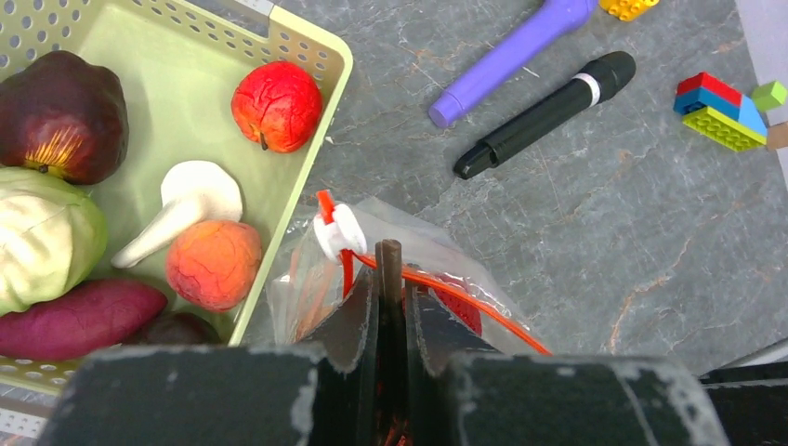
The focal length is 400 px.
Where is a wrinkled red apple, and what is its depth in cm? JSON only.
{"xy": [277, 101], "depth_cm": 28.6}
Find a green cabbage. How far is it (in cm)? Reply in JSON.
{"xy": [53, 222], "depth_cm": 22.7}
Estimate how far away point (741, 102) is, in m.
0.476
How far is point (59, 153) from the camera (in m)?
0.248
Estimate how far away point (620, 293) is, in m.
0.434
